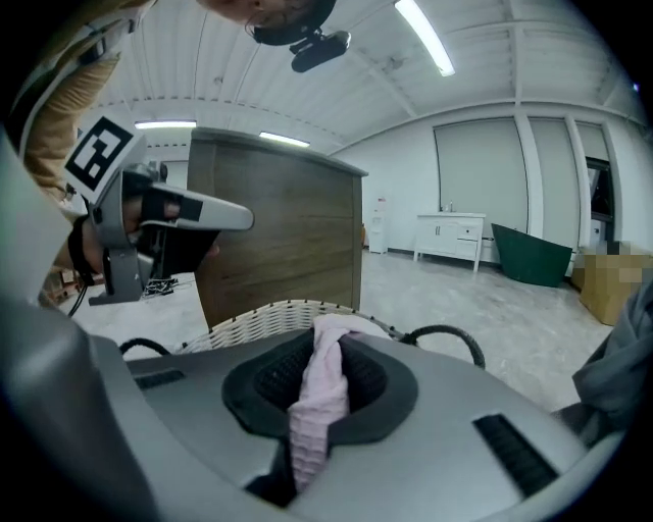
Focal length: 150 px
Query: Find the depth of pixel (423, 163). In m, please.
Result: Roughly 2.3 m.
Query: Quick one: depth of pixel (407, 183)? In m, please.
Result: Roughly 2.6 m.
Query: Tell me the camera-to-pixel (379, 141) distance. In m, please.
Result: Roughly 2.9 m.
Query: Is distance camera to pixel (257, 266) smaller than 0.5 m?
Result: Yes.
